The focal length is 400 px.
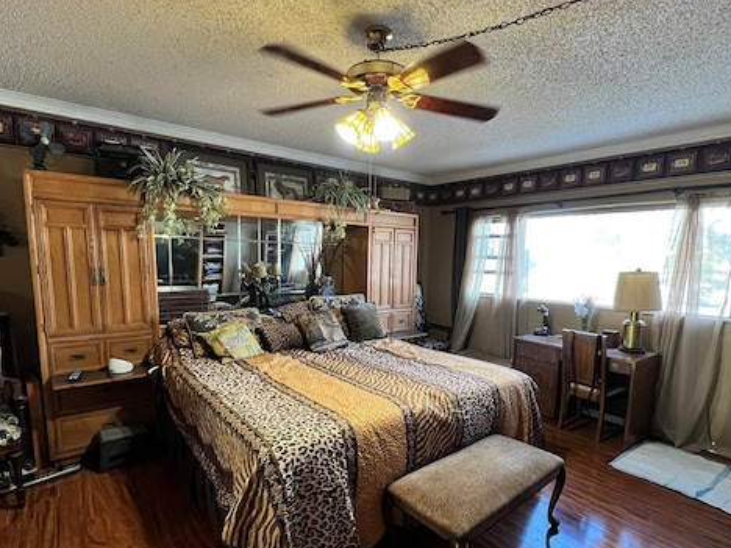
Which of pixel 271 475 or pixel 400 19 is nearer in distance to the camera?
pixel 271 475

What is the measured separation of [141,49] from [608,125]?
322cm

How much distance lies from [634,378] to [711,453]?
87 centimetres

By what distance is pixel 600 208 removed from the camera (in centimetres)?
388

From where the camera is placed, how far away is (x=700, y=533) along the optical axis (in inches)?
83.2

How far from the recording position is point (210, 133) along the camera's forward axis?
147 inches

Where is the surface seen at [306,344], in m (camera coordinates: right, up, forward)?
(-0.48, -0.60, 3.32)

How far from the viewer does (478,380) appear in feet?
8.35

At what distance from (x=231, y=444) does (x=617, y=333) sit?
3343 millimetres

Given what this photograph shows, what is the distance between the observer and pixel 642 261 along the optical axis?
12.0 ft

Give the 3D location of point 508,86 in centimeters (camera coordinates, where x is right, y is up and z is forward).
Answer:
(88, 113, 257)

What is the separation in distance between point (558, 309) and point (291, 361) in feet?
9.48

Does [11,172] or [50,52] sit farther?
[11,172]

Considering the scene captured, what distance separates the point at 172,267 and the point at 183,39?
176 centimetres

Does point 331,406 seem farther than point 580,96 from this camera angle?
No

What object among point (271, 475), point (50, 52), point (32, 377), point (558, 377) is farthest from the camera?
point (558, 377)

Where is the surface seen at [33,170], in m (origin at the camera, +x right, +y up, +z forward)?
(-2.12, 0.64, 2.71)

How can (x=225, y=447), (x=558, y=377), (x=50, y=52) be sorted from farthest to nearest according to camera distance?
1. (x=558, y=377)
2. (x=50, y=52)
3. (x=225, y=447)

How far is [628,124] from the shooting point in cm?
318

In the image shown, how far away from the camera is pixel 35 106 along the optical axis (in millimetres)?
3003

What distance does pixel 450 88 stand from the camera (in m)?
2.59

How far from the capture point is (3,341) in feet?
9.66

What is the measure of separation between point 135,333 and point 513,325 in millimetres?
3746
